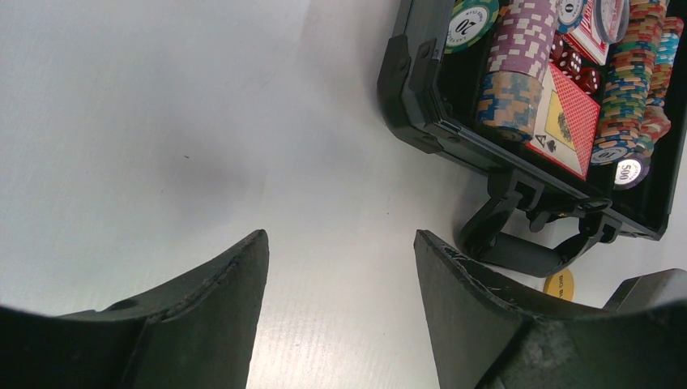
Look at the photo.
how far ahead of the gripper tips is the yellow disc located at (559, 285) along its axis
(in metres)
0.057
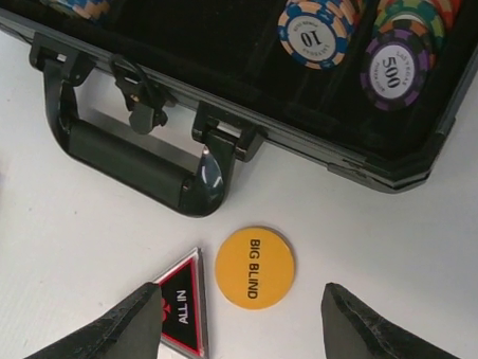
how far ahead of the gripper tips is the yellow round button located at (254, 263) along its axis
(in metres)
0.076
